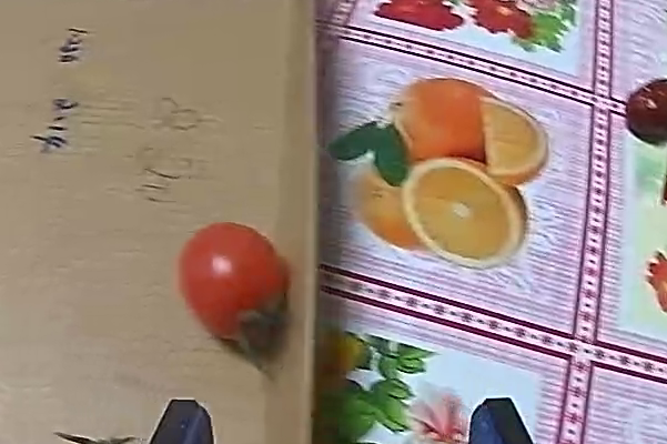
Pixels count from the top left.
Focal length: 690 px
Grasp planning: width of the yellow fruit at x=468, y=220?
0.048 m
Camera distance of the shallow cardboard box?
0.253 m
